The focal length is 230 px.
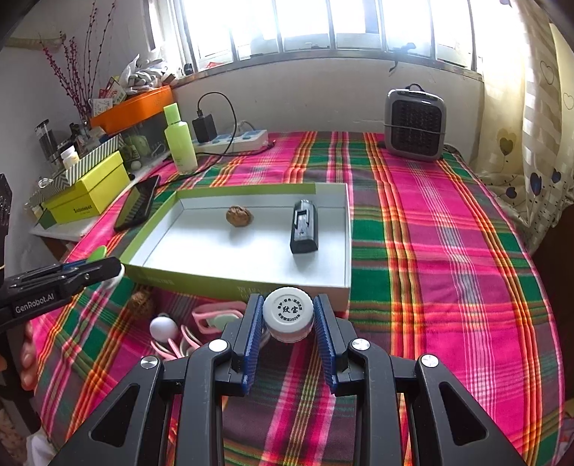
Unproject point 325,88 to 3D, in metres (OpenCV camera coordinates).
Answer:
(0.102, -0.388, 0.526)

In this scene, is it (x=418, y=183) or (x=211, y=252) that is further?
(x=418, y=183)

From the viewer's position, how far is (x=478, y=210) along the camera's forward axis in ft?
0.81

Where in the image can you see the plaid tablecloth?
[438,254]

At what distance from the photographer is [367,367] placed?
0.208 feet

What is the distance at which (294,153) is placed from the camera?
0.44 m

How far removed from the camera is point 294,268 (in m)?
0.22

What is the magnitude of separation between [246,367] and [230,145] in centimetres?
48.8

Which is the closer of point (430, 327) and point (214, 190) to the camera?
point (430, 327)

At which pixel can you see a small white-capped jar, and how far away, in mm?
[288,314], 110 mm

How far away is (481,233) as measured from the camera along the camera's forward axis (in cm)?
21.6

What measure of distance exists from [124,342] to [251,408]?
146 millimetres

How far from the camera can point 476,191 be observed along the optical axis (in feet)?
0.93

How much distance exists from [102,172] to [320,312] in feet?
1.83

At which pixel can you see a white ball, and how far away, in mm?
(164, 327), 162 mm

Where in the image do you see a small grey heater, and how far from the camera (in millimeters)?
[413, 125], 332 millimeters

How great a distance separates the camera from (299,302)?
0.11 meters

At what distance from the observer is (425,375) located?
55 mm

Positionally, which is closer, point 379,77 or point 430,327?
point 430,327

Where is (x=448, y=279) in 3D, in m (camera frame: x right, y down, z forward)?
(0.156, 0.043, 0.181)

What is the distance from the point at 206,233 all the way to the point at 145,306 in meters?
0.12
